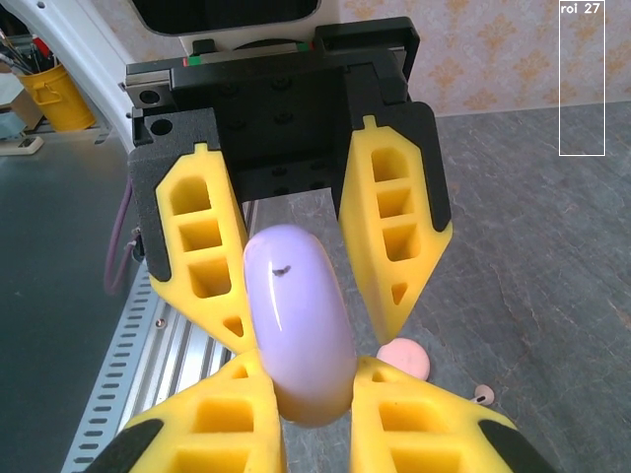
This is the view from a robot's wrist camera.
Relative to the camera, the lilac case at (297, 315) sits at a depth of 7.4 cm.
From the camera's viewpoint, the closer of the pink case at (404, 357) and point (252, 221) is the pink case at (404, 357).
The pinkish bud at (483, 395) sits 33.3 cm from the camera.
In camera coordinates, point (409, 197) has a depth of 11.3 cm.
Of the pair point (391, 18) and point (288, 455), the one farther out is point (391, 18).
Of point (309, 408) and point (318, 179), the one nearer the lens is point (309, 408).
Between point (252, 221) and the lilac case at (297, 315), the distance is 45.7 cm.
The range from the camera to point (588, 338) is 36.8 cm.
